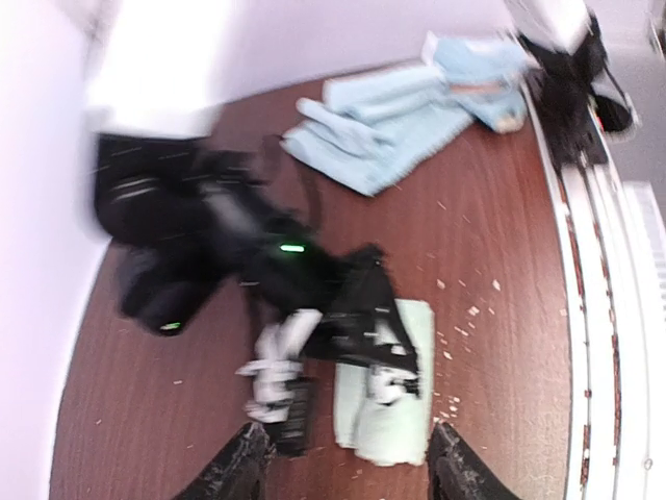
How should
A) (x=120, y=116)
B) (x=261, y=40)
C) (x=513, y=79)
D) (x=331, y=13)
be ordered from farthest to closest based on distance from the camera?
1. (x=261, y=40)
2. (x=331, y=13)
3. (x=513, y=79)
4. (x=120, y=116)

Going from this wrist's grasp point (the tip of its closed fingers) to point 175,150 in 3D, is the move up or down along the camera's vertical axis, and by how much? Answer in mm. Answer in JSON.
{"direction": "up", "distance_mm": 102}

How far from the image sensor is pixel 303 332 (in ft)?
0.692

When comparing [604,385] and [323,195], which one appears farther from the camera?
[323,195]

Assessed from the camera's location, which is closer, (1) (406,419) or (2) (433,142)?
(1) (406,419)

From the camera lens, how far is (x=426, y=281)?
329 mm

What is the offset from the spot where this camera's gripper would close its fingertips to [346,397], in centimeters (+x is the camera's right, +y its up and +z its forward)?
(0.3, -7.3, 21.2)

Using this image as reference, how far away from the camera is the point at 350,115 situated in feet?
1.378

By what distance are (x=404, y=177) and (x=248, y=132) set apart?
0.969 ft

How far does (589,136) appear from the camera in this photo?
326mm

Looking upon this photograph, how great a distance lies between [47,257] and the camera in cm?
46.1

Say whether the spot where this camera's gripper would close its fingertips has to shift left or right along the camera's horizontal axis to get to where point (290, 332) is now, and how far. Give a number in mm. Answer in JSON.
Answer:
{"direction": "left", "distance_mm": 32}

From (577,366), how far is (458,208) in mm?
197

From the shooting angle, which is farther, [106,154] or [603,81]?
[603,81]

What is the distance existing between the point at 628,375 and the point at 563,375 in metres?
0.064

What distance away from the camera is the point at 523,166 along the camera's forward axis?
13.64 inches

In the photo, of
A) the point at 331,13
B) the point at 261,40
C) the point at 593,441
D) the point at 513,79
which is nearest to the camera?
the point at 593,441

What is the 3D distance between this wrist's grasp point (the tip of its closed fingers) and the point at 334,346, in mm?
132

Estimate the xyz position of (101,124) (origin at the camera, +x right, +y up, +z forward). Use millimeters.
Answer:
(-99, 56, 113)

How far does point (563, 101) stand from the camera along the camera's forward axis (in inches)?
12.60

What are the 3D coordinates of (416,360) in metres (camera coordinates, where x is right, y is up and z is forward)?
(0.059, -0.079, 0.264)

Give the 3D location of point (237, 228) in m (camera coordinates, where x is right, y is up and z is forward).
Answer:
(-0.062, 0.019, 0.200)

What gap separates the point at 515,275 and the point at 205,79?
0.294 meters

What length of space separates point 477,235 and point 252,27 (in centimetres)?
52.9

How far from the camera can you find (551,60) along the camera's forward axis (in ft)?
0.885

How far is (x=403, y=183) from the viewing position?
38.9 centimetres

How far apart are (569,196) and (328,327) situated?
0.288 meters
